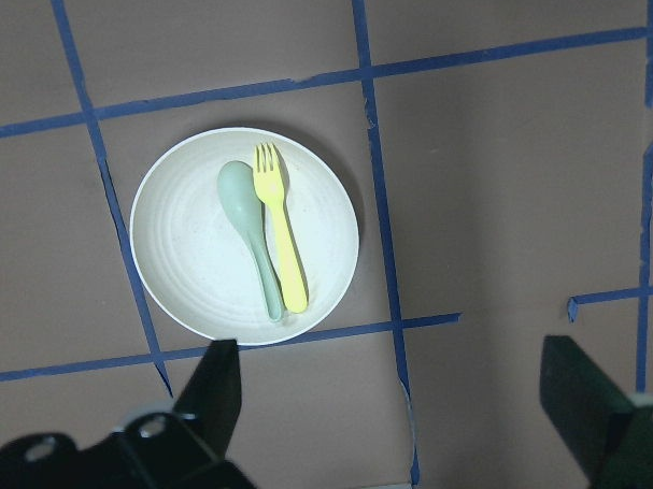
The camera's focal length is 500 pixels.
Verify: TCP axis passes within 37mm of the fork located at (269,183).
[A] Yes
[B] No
B
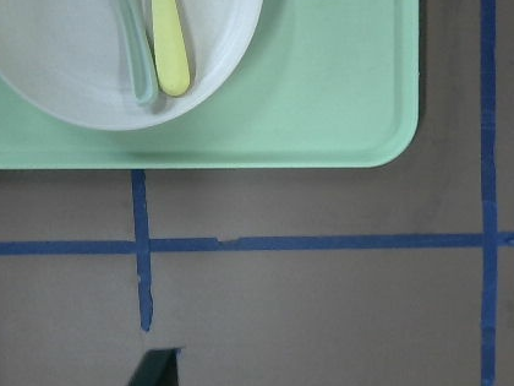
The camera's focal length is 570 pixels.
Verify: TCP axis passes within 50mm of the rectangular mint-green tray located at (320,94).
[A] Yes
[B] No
B
